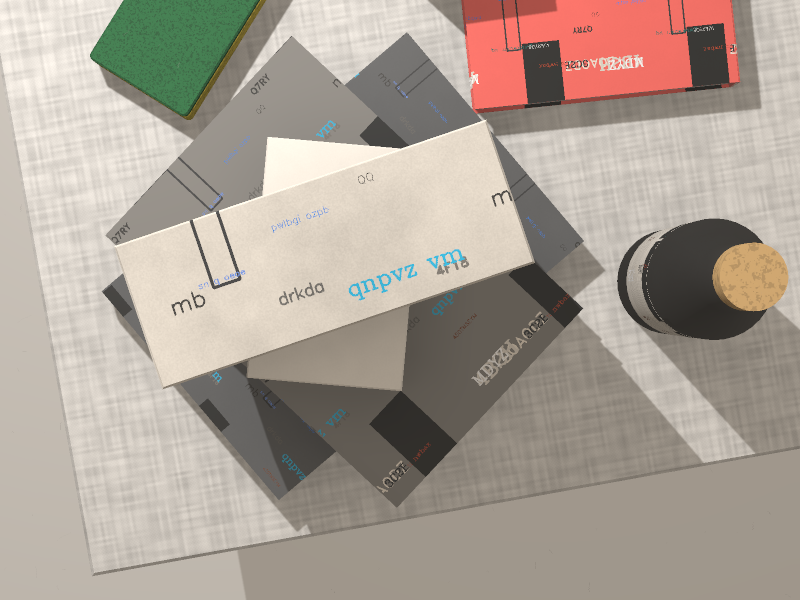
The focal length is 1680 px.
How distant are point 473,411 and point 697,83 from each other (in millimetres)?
223

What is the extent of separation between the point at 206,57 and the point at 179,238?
0.303 metres

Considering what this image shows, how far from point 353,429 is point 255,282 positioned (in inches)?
10.81

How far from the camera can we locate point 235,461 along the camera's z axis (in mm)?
966

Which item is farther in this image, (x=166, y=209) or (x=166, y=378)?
(x=166, y=209)

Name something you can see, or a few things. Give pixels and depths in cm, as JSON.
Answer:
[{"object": "box", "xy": [324, 254], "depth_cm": 66.0}]

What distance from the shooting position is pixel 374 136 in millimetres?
921

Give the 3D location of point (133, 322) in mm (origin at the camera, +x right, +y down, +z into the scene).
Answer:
(-149, 13, 941)

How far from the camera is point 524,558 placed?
5.156ft

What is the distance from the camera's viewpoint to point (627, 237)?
96.6cm

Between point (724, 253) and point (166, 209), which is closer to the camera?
point (724, 253)

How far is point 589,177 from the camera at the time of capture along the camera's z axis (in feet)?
3.169

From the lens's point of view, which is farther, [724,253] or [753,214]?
[753,214]

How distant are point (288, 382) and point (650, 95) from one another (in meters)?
0.265

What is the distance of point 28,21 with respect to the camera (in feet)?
3.169

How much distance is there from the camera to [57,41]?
966 mm

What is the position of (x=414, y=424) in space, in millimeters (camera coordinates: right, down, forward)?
(8, 68, 921)

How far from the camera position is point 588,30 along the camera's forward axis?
94.2 cm
